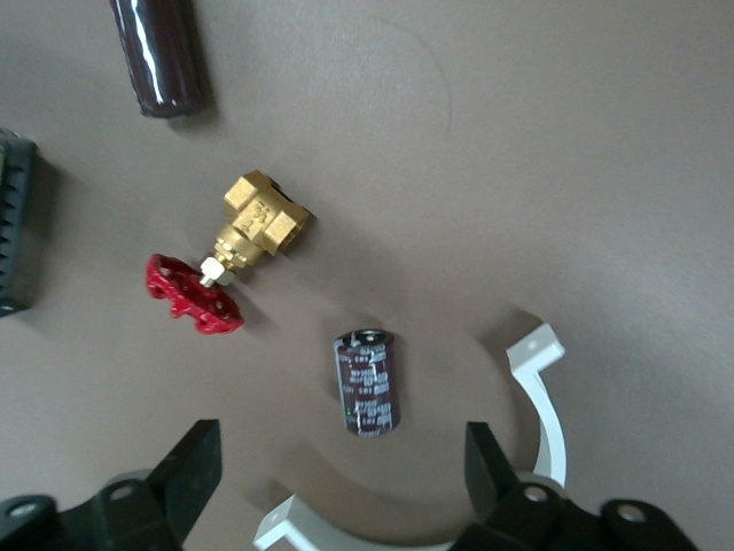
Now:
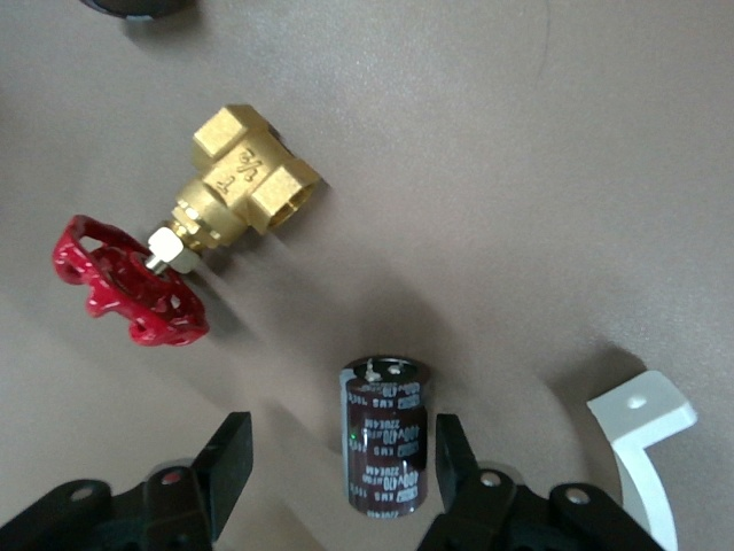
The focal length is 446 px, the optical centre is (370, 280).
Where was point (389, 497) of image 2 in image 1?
[372, 421]
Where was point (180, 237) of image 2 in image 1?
[221, 262]
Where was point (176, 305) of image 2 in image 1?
[219, 307]
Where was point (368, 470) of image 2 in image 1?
[357, 404]
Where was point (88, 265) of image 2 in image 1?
[168, 285]
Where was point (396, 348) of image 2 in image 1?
[372, 323]
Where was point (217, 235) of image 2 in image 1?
[244, 259]
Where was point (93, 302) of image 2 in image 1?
[174, 308]
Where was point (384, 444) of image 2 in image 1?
[365, 386]
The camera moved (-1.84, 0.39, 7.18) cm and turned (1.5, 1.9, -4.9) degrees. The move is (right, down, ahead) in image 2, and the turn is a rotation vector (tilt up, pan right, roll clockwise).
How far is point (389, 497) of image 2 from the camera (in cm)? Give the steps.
Same point in image 1: (372, 421)
Lens distortion: small
With the camera's turn undone = (372, 421) rotated by (-1.5, -1.9, 4.9) degrees = (345, 433)
Disparity in y = 433 - 497 = -64 px
Pixels from centre = 433 - 280 = 153 px
Depth = (focal length × move down - pixels from centre × move ahead) / disparity = (446 × 0.39 - 153 × 7.18) / (-64) = (173.94 - 1098.54) / (-64) = -924.6 / (-64) = 14.4 cm
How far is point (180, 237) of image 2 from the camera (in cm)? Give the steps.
Same point in image 1: (221, 262)
Lens distortion: small
With the camera's turn undone = (221, 262) rotated by (-1.5, -1.9, 4.9) degrees = (206, 260)
Disparity in x = 206 - 180 = 26 px
Pixels from centre = 206 - 370 = -164 px
Depth = (focal length × move right - pixels from centre × move ahead) / disparity = (446 × (-1.84) - (-164) × 7.18) / 26 = (-820.64 - (-1177.52)) / 26 = 356.88 / 26 = 13.7 cm
